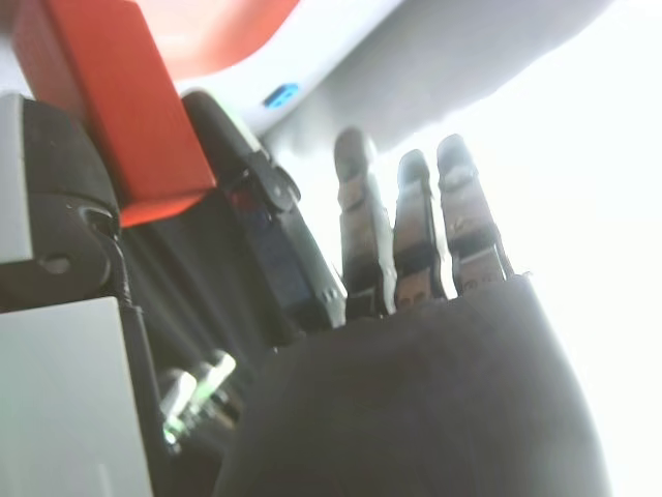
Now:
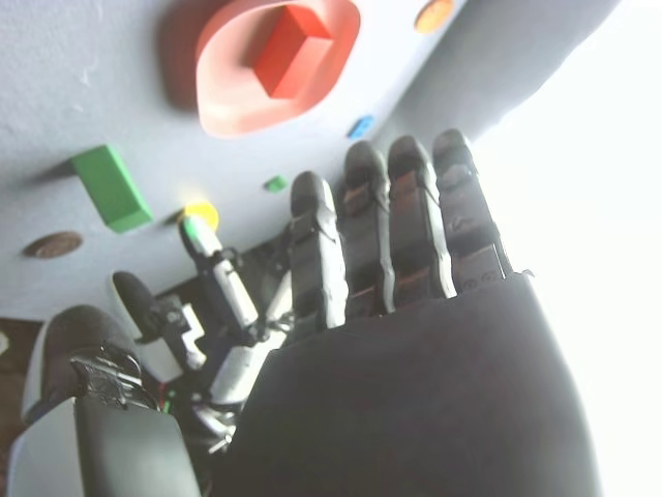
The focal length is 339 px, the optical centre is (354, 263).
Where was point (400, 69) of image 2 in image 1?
[341, 37]
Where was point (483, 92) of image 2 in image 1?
[428, 86]
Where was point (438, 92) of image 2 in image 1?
[376, 74]
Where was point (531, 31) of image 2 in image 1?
[493, 30]
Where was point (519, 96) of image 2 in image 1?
[466, 100]
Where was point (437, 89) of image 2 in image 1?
[376, 70]
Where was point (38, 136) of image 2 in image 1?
out of view
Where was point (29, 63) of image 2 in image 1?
out of view
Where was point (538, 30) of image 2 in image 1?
[501, 31]
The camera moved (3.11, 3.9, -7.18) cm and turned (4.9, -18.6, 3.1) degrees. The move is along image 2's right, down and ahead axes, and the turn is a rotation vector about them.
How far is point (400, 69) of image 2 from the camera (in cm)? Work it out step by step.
In image 1: (341, 37)
Lens distortion: small
Without the rotation = (341, 37) rotated by (-4.9, 18.6, -3.1) degrees = (440, 68)
Disparity in x = 440 - 400 = 40 px
Pixels from centre = 440 - 354 = 86 px
Depth = (focal length × move right - pixels from centre × move ahead) / disparity = (339 × 3.11 - 86 × (-7.18)) / 40 = (1054.29 - (-617.48)) / 40 = 1671.77 / 40 = 41.8 cm
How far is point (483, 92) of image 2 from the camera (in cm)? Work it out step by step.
In image 1: (428, 86)
Lens distortion: small
Without the rotation = (428, 86) rotated by (-4.9, 18.6, -3.1) degrees = (540, 95)
Disparity in x = 540 - 483 = 57 px
Pixels from centre = 540 - 354 = 186 px
Depth = (focal length × move right - pixels from centre × move ahead) / disparity = (339 × 3.11 - 186 × (-7.18)) / 57 = (1054.29 - (-1335.48)) / 57 = 2389.77 / 57 = 41.9 cm
